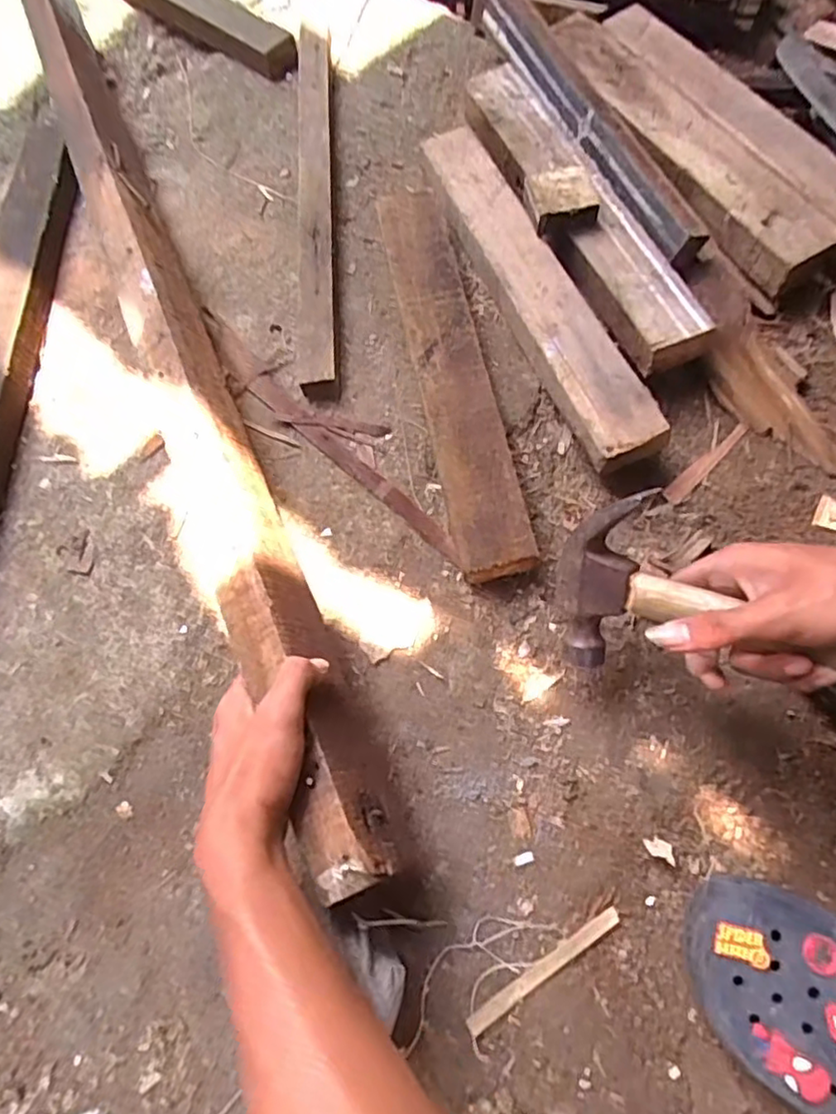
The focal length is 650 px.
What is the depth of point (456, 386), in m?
0.55
